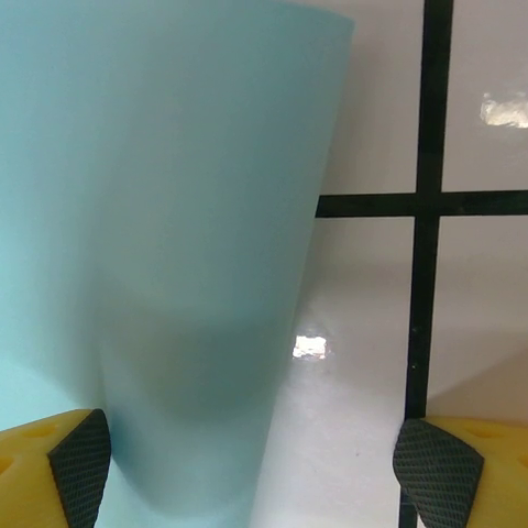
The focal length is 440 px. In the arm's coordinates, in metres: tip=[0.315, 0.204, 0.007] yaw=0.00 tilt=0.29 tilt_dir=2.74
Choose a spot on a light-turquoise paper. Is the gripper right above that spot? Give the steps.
Light-turquoise paper: pixel (119, 154)
Spot straight below the gripper: (262, 429)
Offset right in the image ≈ -0.021 m
Offset up in the image ≈ 0.058 m
Image right, in the arm's axes = (cos(yaw), sin(yaw)) = (cos(0.00), sin(0.00)) = (1.000, 0.000)
Image up, in the arm's axes = (-sin(yaw), cos(yaw)) = (0.000, 1.000)
Move = offset right · image right + offset up · image up = -0.021 · (1.000, 0.000) + 0.058 · (0.000, 1.000) = (-0.021, 0.058) m
Goal = tip + move = (0.315, 0.204) + (-0.021, 0.058) = (0.294, 0.262) m
Distance to move = √((-0.021)² + 0.058²) = 0.062 m
Lined up (within 0.02 m)? 0.062 ≥ 0.02, so no
